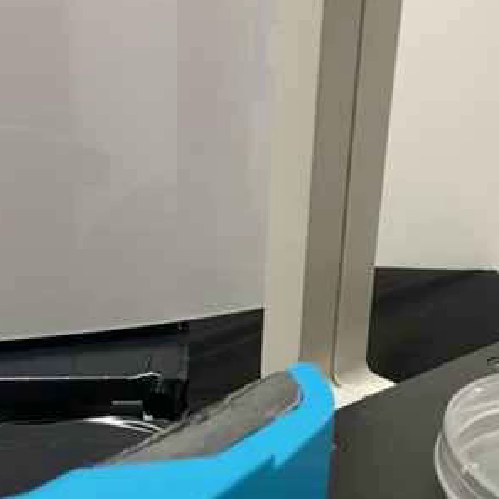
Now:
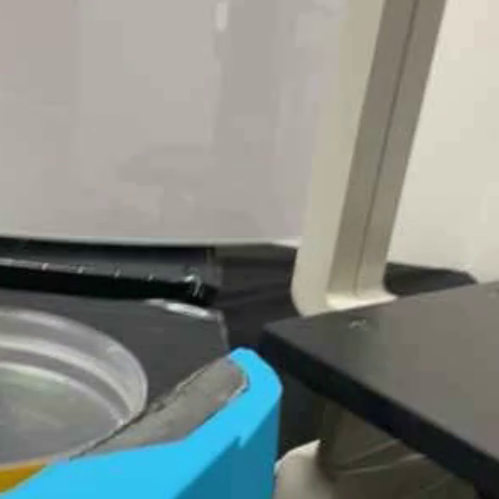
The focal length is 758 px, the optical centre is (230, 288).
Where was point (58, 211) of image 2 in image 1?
[0, 310]
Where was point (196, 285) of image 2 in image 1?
[158, 381]
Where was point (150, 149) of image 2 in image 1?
[95, 228]
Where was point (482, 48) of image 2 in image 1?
[480, 36]
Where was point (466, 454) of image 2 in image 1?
out of view
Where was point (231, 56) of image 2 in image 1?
[171, 115]
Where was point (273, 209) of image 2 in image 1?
[244, 274]
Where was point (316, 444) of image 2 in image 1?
out of view
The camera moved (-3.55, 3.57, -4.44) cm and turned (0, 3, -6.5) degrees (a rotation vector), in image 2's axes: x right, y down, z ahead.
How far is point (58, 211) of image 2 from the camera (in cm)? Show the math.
Match in image 1: (0, 310)
Lens distortion: small
With the camera's turn undone = (0, 310) rotated by (0, -3, 6.5) degrees = (-45, 281)
Disparity in x = -45 − 58 = -103 px
Pixels from centre = -45 − 230 = -275 px
Depth = (focal length × move right − pixels from centre × move ahead) / disparity = (758 × (-3.55) − (-275) × (-4.44)) / (-103) = (-2690.9 − 1221) / (-103) = -3911.9 / (-103) = 38.0 cm
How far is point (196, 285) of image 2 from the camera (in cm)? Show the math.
Match in image 1: (158, 381)
Lens distortion: small
With the camera's turn undone = (158, 381) rotated by (0, -3, 6.5) degrees = (108, 371)
Disparity in x = 108 − 196 = -88 px
Pixels from centre = 108 − 230 = -122 px
Depth = (focal length × move right − pixels from centre × move ahead) / disparity = (758 × (-3.55) − (-122) × (-4.44)) / (-88) = (-2690.9 − 541.68) / (-88) = -3232.58 / (-88) = 36.7 cm
